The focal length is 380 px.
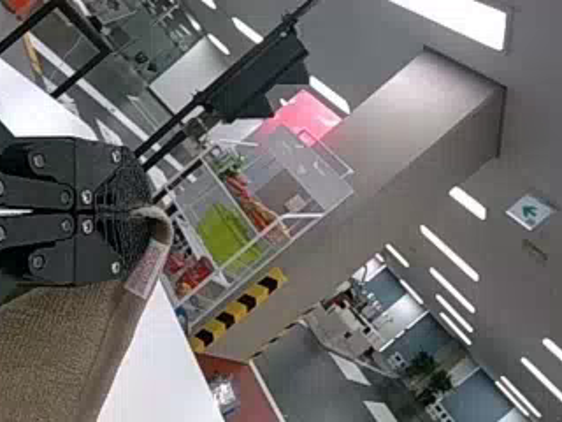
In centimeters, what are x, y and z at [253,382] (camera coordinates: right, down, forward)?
(-21.9, 138.0, 306.8)

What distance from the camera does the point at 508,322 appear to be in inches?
251.34

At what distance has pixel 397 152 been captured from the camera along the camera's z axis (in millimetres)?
2562

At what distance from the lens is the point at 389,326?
9.83 meters

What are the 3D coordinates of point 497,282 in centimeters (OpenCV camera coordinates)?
(309.4, 101.5, 540.2)

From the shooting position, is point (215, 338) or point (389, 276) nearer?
point (215, 338)

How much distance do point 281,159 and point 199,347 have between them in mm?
1386

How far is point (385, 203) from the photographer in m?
2.65

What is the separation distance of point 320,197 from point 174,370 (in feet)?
5.15

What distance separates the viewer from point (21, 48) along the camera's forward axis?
406.6cm

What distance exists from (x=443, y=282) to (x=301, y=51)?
7049 mm

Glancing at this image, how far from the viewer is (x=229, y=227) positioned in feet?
6.54

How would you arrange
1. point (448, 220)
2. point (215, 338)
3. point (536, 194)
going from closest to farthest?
point (215, 338) < point (536, 194) < point (448, 220)

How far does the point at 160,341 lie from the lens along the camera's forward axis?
0.67 m

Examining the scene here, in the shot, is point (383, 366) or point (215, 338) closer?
point (215, 338)

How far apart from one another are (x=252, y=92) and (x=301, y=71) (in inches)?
14.92

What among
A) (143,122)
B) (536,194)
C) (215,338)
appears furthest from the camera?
(143,122)

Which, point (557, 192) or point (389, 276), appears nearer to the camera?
point (557, 192)

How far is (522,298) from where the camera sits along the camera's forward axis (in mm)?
4966

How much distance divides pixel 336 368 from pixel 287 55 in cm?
523.3

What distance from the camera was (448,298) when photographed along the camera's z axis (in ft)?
28.74

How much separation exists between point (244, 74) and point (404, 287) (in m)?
8.74

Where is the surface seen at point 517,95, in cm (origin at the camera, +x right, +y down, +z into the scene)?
(151.9, -74.0, 242.5)
